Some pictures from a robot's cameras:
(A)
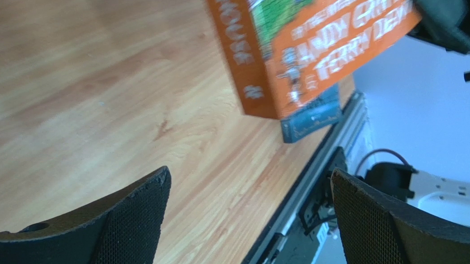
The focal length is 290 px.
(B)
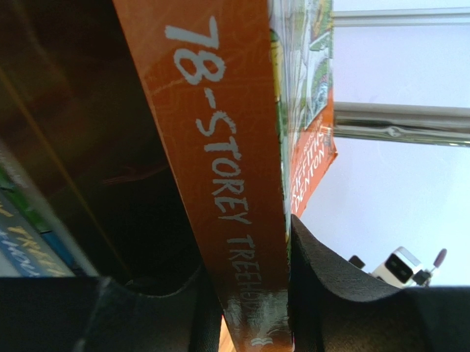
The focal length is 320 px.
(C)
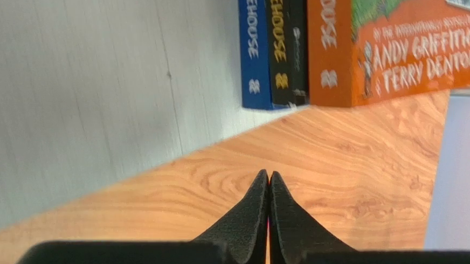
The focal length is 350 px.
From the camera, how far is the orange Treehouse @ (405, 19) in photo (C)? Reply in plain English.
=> Close to 14.8 cm.
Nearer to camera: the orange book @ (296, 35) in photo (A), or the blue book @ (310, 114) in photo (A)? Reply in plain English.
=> The orange book is closest.
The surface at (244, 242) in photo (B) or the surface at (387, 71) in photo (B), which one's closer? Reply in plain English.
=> The surface at (244, 242) in photo (B) is nearer the lens.
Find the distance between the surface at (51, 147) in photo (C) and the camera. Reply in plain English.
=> It's 13.8 cm away.
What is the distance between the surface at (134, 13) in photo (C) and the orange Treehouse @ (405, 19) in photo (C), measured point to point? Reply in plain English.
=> ~11.8 cm
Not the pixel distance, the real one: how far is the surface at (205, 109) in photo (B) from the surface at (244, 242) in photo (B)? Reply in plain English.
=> About 3.7 cm, straight-line.
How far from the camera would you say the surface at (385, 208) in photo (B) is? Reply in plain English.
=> Roughly 83.6 cm.
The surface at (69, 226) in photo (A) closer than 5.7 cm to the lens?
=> No
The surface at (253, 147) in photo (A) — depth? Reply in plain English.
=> Close to 38.0 cm.
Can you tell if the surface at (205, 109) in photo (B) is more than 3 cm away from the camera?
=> Yes
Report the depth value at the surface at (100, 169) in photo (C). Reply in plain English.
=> Around 15.2 cm.
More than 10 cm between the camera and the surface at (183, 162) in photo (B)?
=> No
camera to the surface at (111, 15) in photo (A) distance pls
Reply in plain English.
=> Depth: 24.1 cm.
